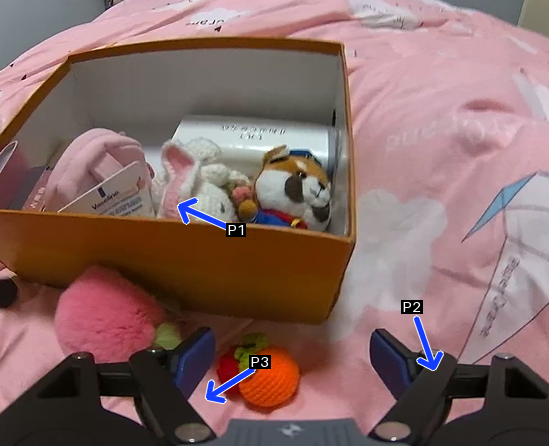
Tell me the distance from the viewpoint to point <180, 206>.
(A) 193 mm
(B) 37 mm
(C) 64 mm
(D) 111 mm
A
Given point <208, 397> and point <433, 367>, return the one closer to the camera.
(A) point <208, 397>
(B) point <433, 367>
B
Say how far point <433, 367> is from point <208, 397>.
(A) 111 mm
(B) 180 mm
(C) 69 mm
B
